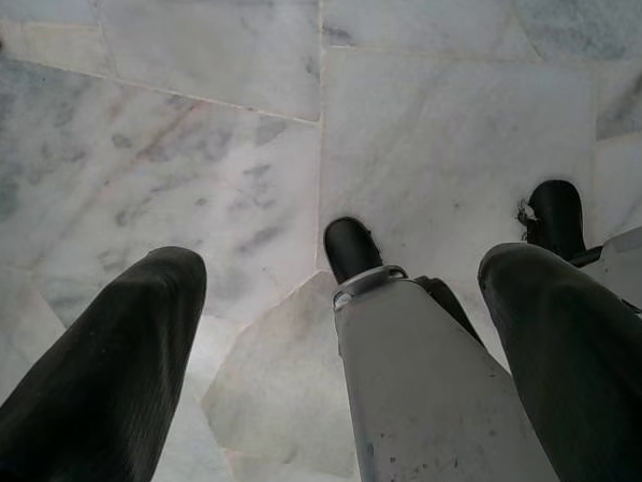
- Give me the depth of the point at (x=283, y=89). Answer in mm. Answer in JSON.
- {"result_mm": 610}
- Give me the depth of the point at (x=46, y=312). Answer in mm. Answer in JSON.
- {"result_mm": 671}
- Give me the depth of the point at (x=345, y=461). Answer in mm. Answer in JSON.
- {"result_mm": 672}
- Give me the depth of the point at (x=292, y=274). Answer in mm. Answer in JSON.
- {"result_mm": 645}
- Give me the depth of the point at (x=436, y=311). Answer in mm. Answer in JSON.
- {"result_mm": 232}
- Give me the depth of the point at (x=350, y=44). Answer in mm. Answer in JSON.
- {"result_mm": 595}
- Depth of the point at (x=326, y=47) from the viewer? Answer in mm. Answer in JSON.
- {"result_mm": 597}
